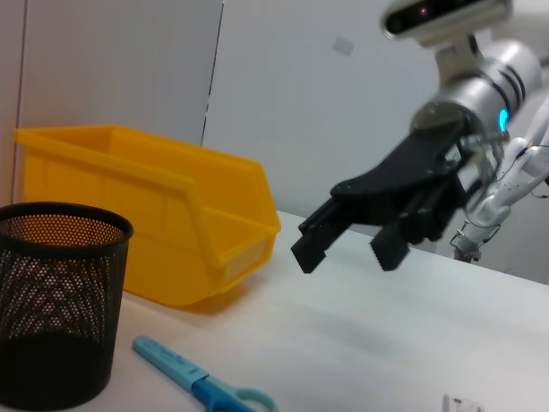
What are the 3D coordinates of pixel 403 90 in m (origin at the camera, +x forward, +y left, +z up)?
(0.794, -0.186, 0.167)

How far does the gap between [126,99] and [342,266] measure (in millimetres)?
334

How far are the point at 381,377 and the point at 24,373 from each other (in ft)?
0.85

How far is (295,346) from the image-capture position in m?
0.46

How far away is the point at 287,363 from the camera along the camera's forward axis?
42.7 centimetres

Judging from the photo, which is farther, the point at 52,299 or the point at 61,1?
the point at 61,1

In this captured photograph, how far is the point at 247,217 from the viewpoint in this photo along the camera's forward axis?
0.56 meters

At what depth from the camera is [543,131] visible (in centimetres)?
185.5

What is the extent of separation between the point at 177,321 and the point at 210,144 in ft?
1.59

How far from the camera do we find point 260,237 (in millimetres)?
518

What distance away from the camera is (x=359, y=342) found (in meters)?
0.48

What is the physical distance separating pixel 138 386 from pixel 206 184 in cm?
25.4

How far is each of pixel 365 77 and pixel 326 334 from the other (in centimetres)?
44.8

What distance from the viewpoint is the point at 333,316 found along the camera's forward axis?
525 mm

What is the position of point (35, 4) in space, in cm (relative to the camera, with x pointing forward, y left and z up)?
(49.7, 21.7, 18.3)

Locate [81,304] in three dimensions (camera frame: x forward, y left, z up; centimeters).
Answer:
(31.7, 11.2, -5.7)

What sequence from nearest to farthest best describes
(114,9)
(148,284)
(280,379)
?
(280,379), (148,284), (114,9)

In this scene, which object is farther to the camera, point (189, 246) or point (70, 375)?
point (189, 246)

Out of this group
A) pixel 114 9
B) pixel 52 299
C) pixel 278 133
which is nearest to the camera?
pixel 52 299

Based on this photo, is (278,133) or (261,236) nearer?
(261,236)

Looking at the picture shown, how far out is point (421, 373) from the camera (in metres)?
0.45

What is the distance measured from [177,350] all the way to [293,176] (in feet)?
1.61

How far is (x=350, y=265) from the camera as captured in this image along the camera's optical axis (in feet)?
2.21
